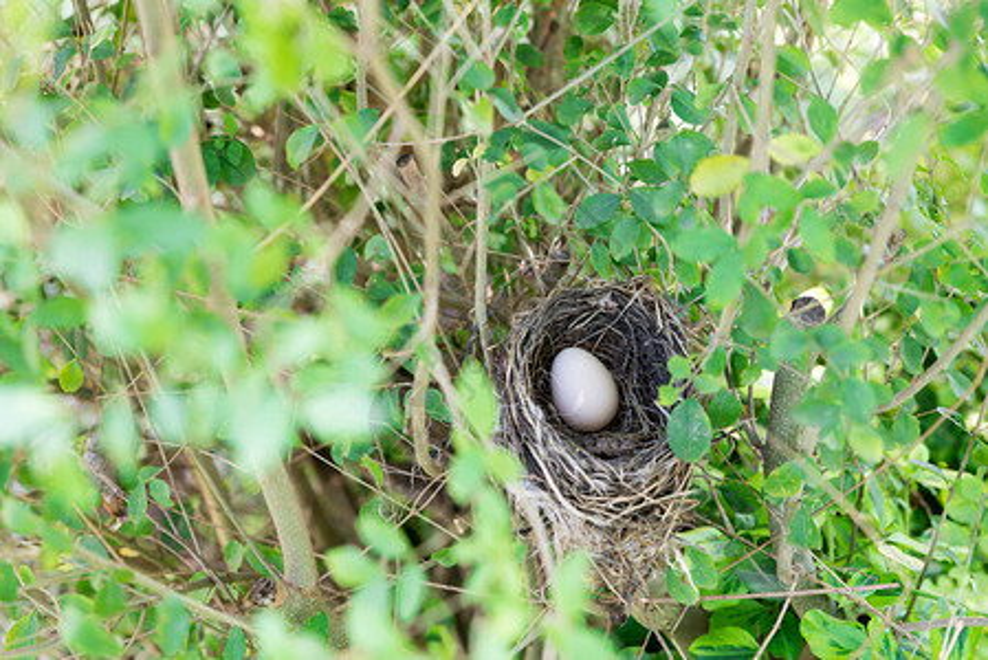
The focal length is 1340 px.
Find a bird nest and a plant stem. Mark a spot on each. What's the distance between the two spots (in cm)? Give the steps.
Bird nest: pixel (608, 463), depth ≈ 40.6 cm
Plant stem: pixel (775, 458), depth ≈ 40.7 cm
Gap across the image ≈ 5.1 cm
Depth gap = 40.7 − 40.6 = 0.1 cm
Total distance = √(gap across the image² + depth gap²) = √(5.1² + 0.1²) = 5.1 cm
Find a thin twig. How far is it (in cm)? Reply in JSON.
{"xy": [784, 595], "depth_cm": 38.2}
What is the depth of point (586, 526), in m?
0.386
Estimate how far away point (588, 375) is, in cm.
45.1
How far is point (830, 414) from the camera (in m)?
0.302
